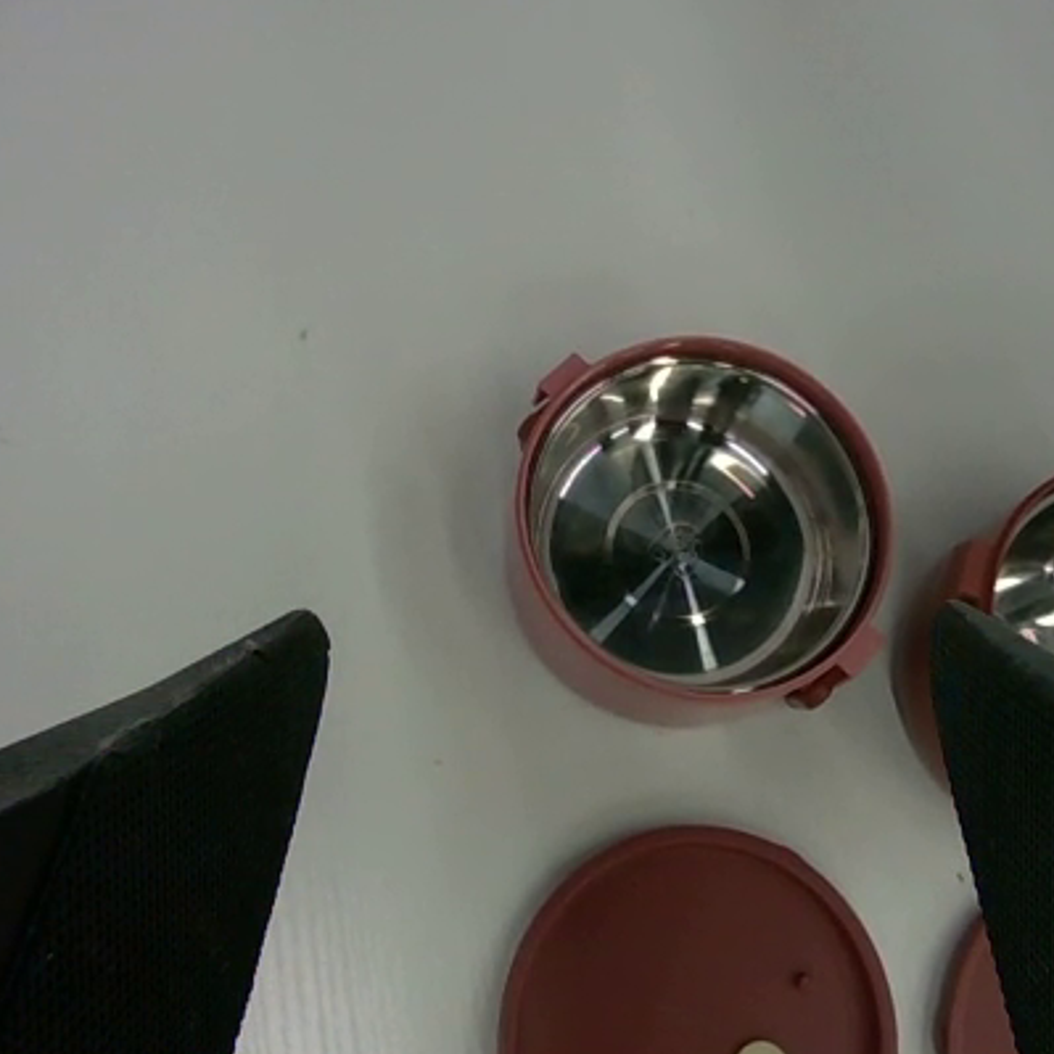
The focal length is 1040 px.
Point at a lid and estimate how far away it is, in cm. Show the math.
Pixel: (698, 986)
Edge pixels: (508, 978), (883, 978)
Size in pixels = 883 - 508 = 375 px
True size ≈ 13.9 cm
Distance = focal length · true size / size in pixels = 1040 · 13.9 / 375 = 38.5 cm
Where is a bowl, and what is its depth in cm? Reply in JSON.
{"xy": [703, 495], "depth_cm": 43.8}
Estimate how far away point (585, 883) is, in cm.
38.4
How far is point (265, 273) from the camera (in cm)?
46.0
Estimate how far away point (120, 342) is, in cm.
43.8
